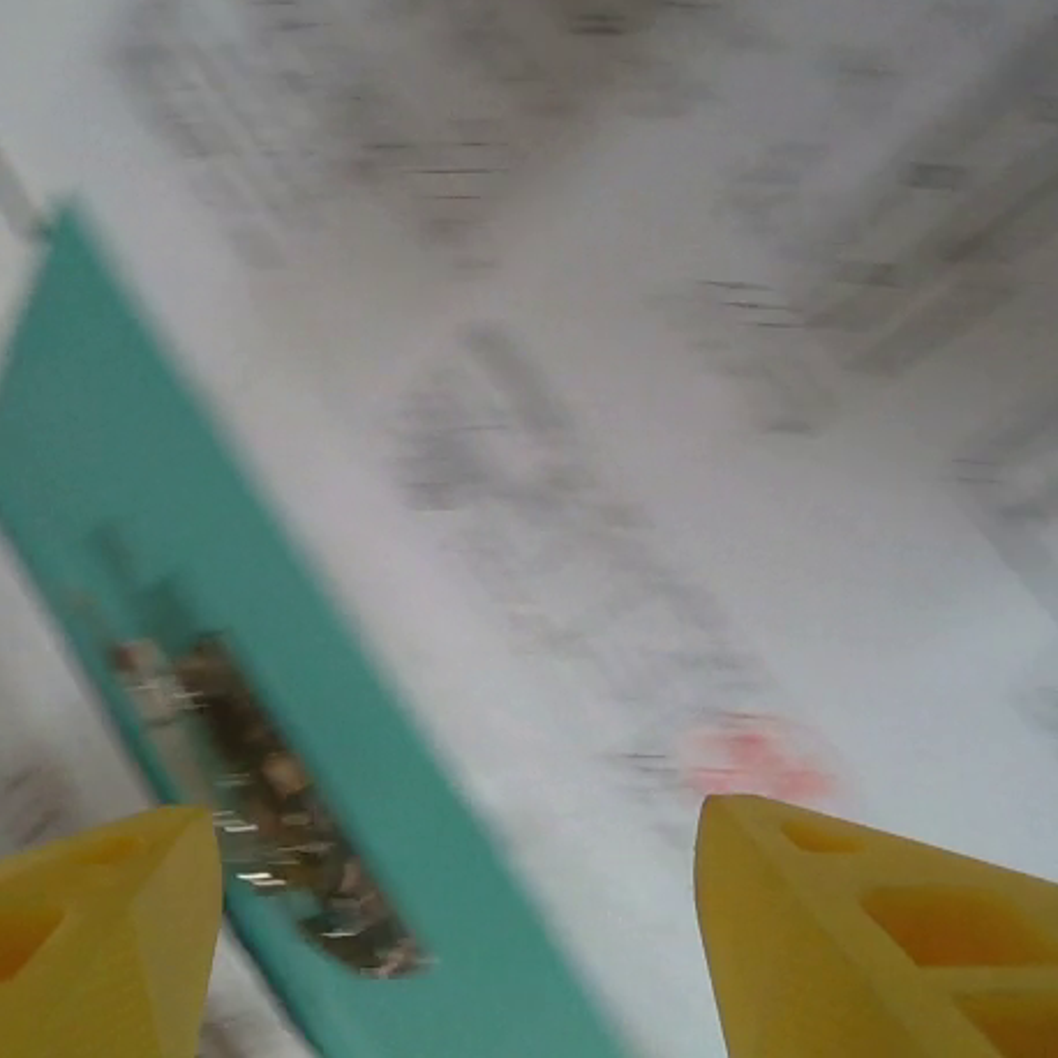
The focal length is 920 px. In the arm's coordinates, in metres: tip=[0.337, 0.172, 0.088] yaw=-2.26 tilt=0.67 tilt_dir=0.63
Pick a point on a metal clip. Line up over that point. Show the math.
Metal clip: at (262, 839)
Going straight down, the gripper lands at: (728, 609)
Gap right in the image ≈ -0.123 m
Gap up in the image ≈ -0.100 m
Image right, in the arm's axes = (cos(yaw), sin(yaw)) = (cos(-2.26), sin(-2.26)) = (-0.636, -0.772)
Image up, in the arm's axes = (-sin(yaw), cos(yaw)) = (0.772, -0.636)
Move = gap right × image right + gap up × image up = -0.123 × (-0.636, -0.772) + (-0.100) × (0.772, -0.636) = (0.001, 0.159) m
Goal = tip + move = (0.337, 0.172) + (0.001, 0.159) = (0.338, 0.331) m
Length of the move = √(0.001² + 0.159²) = 0.159 m
Already lined up (within 0.02 m)? 0.159 ≥ 0.02, so no
